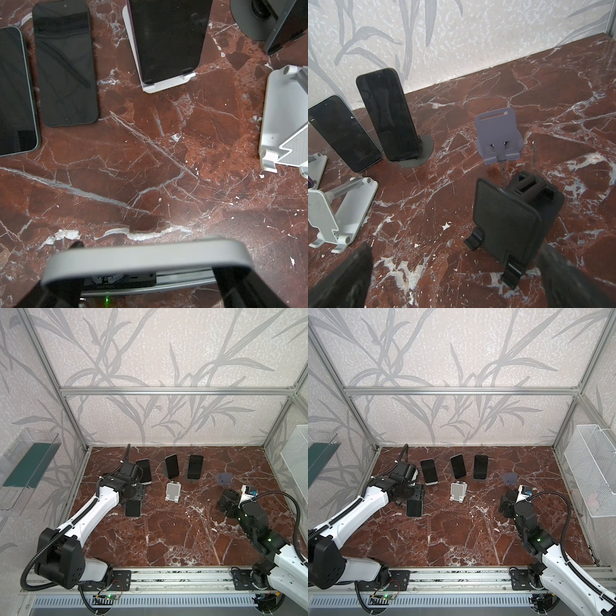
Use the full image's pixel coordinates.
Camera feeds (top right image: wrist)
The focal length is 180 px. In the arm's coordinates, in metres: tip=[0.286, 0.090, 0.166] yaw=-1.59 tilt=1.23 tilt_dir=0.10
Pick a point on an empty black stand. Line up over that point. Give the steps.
Empty black stand: pixel (506, 226)
Spot straight below the gripper: (495, 292)
Gap right in the image ≈ 0.028 m
Gap up in the image ≈ 0.042 m
Image right, in the arm's axes = (cos(yaw), sin(yaw)) = (cos(-1.59), sin(-1.59)) = (-0.019, -1.000)
Image up, in the arm's axes = (-sin(yaw), cos(yaw)) = (1.000, -0.019)
Move = gap right × image right + gap up × image up = 0.028 × (-0.019, -1.000) + 0.042 × (1.000, -0.019) = (0.041, -0.029) m
Goal = tip + move = (0.286, 0.090) + (0.041, -0.029) = (0.327, 0.061) m
Length of the move = √(0.041² + (-0.029)²) = 0.050 m
Lined up already (within 0.02 m)? 0.050 ≥ 0.02, so no
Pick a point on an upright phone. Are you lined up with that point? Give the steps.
Upright phone: pixel (387, 116)
Spot straight below the gripper: (495, 292)
Gap right in the image ≈ -0.125 m
Gap up in the image ≈ 0.215 m
Image right, in the arm's axes = (cos(yaw), sin(yaw)) = (cos(-1.59), sin(-1.59)) = (-0.019, -1.000)
Image up, in the arm's axes = (-sin(yaw), cos(yaw)) = (1.000, -0.019)
Move = gap right × image right + gap up × image up = -0.125 × (-0.019, -1.000) + 0.215 × (1.000, -0.019) = (0.217, 0.121) m
Goal = tip + move = (0.286, 0.090) + (0.217, 0.121) = (0.503, 0.211) m
Length of the move = √(0.217² + 0.121²) = 0.248 m
Lined up (within 0.02 m)? 0.248 ≥ 0.02, so no
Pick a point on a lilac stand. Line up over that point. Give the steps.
Lilac stand: pixel (498, 138)
Spot straight below the gripper: (495, 292)
Gap right in the image ≈ 0.042 m
Gap up in the image ≈ 0.174 m
Image right, in the arm's axes = (cos(yaw), sin(yaw)) = (cos(-1.59), sin(-1.59)) = (-0.019, -1.000)
Image up, in the arm's axes = (-sin(yaw), cos(yaw)) = (1.000, -0.019)
Move = gap right × image right + gap up × image up = 0.042 × (-0.019, -1.000) + 0.174 × (1.000, -0.019) = (0.173, -0.045) m
Goal = tip + move = (0.286, 0.090) + (0.173, -0.045) = (0.459, 0.045) m
Length of the move = √(0.173² + (-0.045)²) = 0.179 m
Lined up already (within 0.02 m)? 0.179 ≥ 0.02, so no
